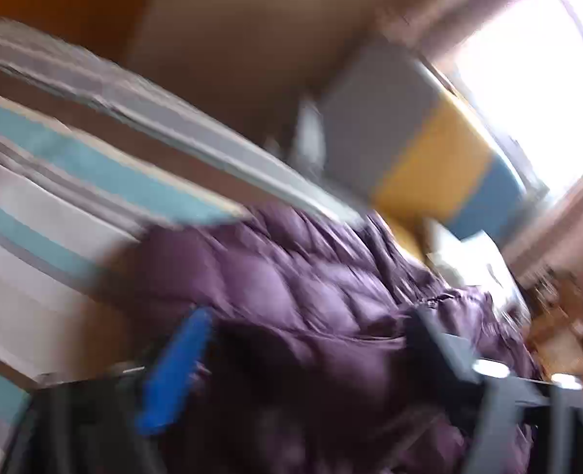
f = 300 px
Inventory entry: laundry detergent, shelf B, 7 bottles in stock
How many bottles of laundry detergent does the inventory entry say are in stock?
The entry says 7 bottles are in stock.
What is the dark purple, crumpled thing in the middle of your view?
A piece of cloth or clothing
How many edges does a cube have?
12 edges
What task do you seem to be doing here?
Handling a piece of fabric
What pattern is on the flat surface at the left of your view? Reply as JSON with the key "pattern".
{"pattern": "stripes"}
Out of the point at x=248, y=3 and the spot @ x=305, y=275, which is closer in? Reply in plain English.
The spot @ x=305, y=275 is nearer.
